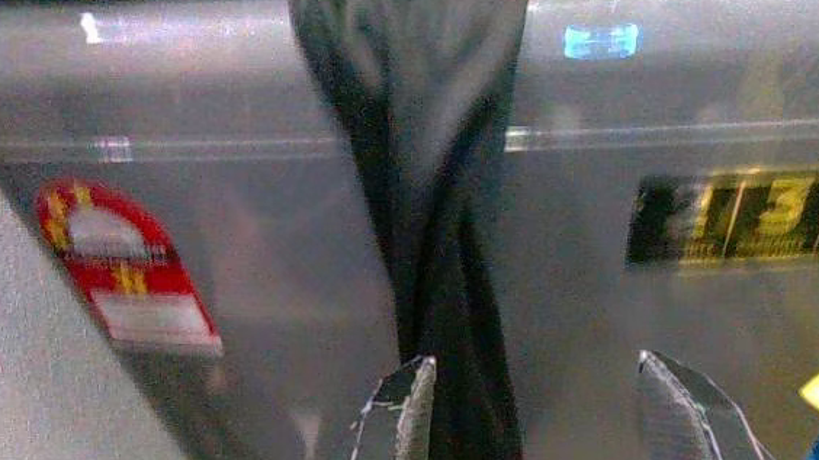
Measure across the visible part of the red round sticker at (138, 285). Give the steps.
True span ≈ 12.3 cm
Edges: (69, 179), (181, 350)
Span in pixels = √((181 − 69)² + (350 − 179)²) = 204 px
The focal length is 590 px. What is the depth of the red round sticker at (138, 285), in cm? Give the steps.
Depth = focal length × true span / span in pixels = 590 × 12.3 / 204 = 35.6 cm
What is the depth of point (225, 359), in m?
0.38
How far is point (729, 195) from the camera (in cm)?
27.0
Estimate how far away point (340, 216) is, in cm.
29.2
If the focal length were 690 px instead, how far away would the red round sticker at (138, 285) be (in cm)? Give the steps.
Depth = focal length × true span / span in pixels = 690 × 12.3 / 204 = 41.6 cm
